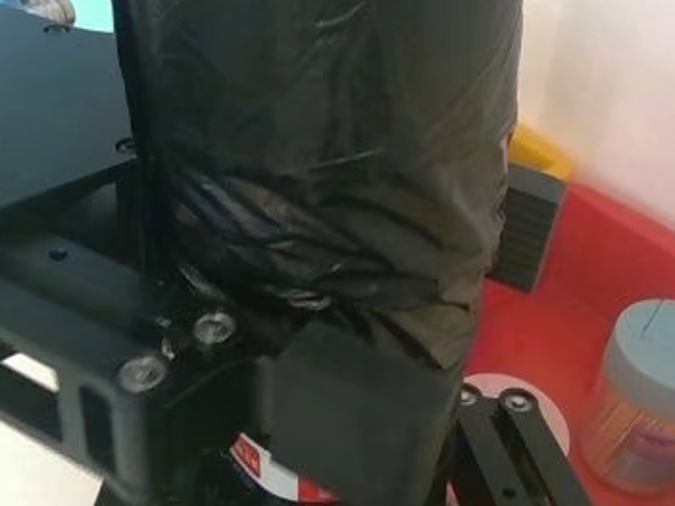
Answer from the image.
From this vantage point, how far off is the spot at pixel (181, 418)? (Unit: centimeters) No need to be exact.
8cm

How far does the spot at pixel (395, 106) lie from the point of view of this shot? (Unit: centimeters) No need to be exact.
8cm

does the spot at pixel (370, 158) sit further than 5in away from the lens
no

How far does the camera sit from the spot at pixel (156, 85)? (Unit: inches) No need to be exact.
3in

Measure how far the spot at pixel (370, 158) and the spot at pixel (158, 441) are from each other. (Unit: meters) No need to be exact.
0.04m

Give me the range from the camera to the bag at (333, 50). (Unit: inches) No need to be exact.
3in

